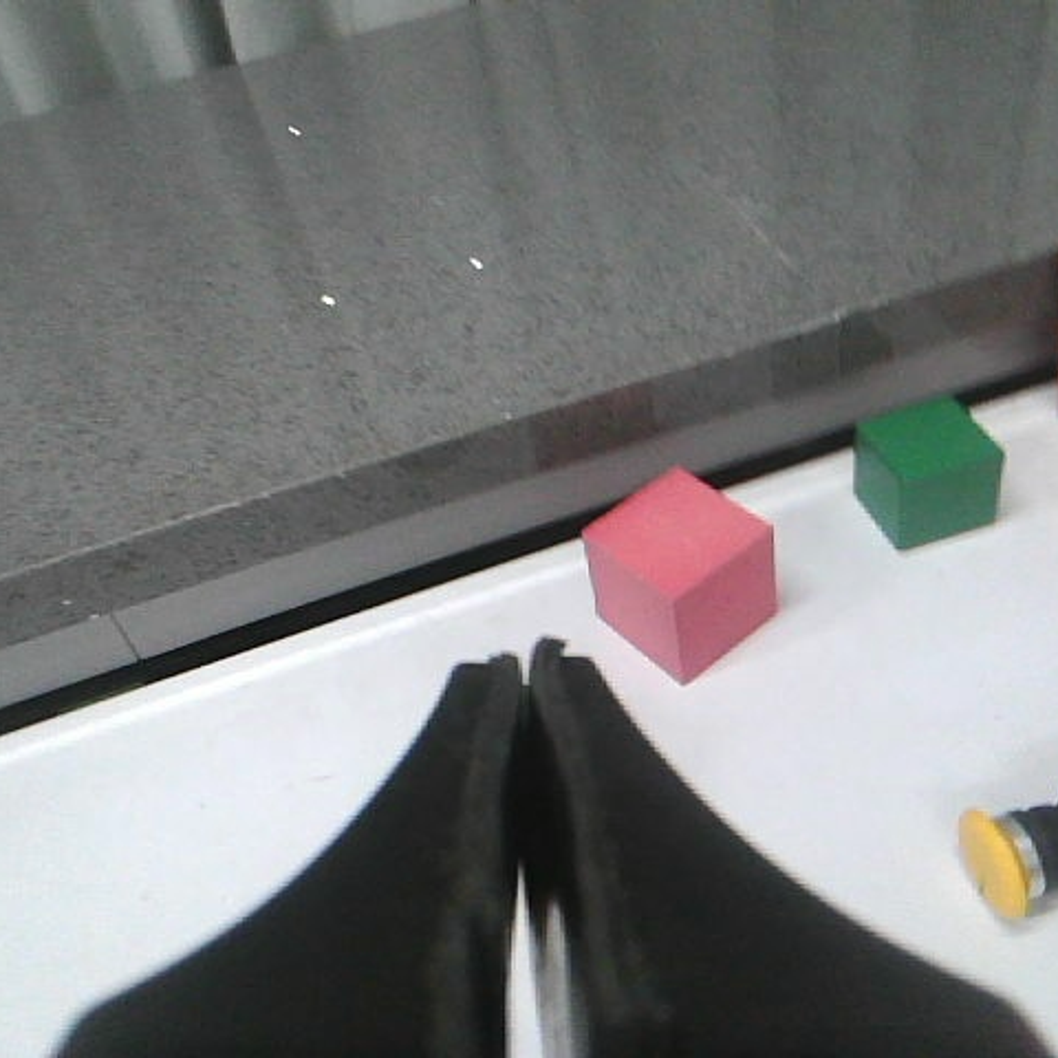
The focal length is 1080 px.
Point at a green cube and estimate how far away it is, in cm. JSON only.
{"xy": [926, 461], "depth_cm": 49.3}
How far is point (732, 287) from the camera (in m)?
0.54
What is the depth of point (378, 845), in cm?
7.7
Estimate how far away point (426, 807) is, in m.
0.08
